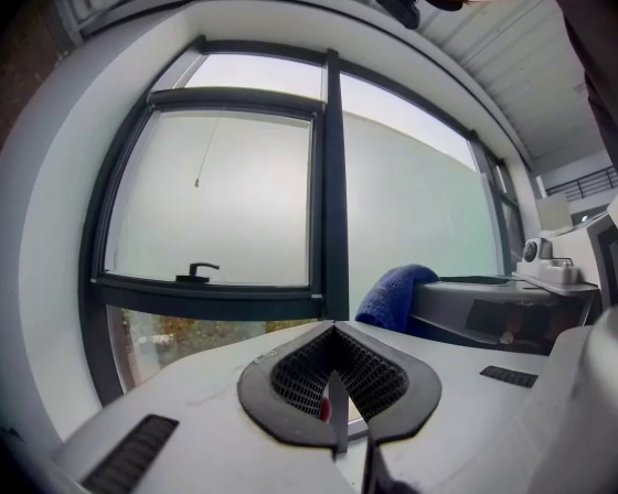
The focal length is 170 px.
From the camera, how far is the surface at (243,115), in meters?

About 0.650 m.

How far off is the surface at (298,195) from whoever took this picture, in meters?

About 0.665 m.

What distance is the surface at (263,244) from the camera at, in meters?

About 0.608 m.

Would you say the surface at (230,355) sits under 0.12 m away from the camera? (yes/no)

Yes.

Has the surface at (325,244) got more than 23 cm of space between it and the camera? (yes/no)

Yes.

